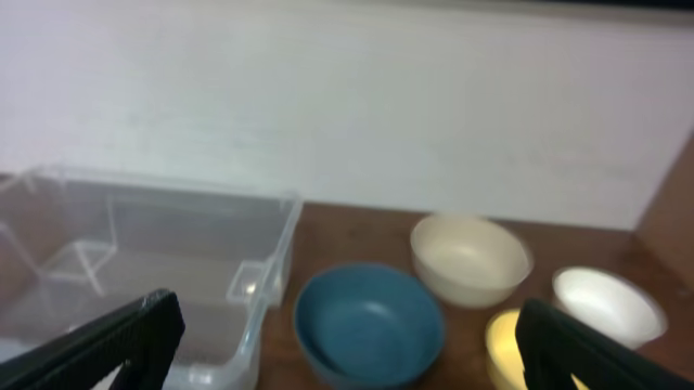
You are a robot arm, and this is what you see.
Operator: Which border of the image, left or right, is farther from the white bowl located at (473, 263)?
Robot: left
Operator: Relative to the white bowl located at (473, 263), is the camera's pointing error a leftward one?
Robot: yes
